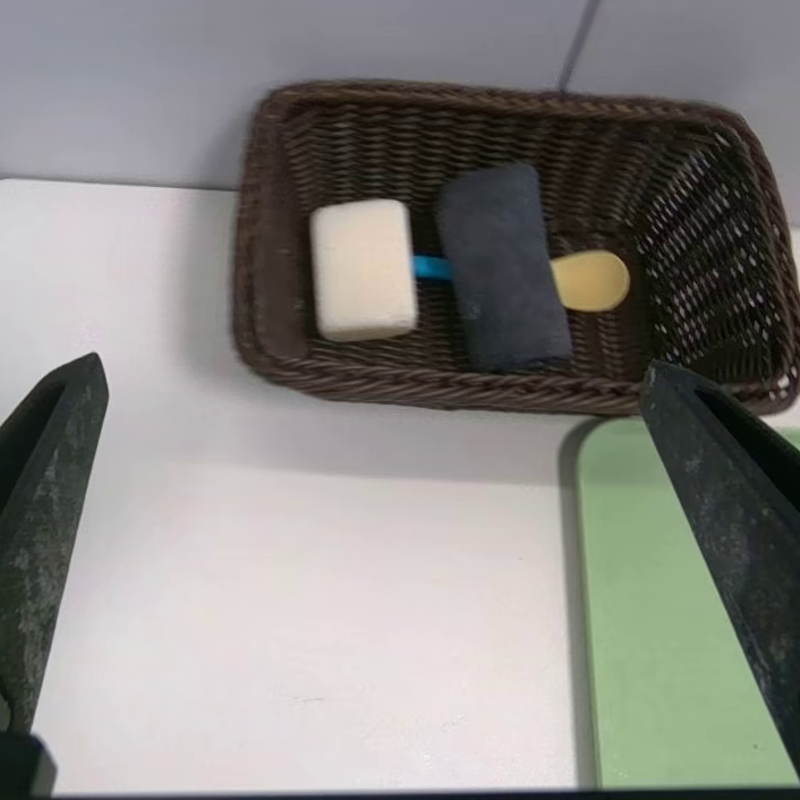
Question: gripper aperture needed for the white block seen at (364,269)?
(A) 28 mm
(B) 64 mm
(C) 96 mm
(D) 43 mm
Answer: B

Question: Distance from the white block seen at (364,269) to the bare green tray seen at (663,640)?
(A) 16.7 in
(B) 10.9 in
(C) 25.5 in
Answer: B

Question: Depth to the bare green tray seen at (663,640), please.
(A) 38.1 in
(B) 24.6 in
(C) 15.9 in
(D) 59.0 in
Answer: C

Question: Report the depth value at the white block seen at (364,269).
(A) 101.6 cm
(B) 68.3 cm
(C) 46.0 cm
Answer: C

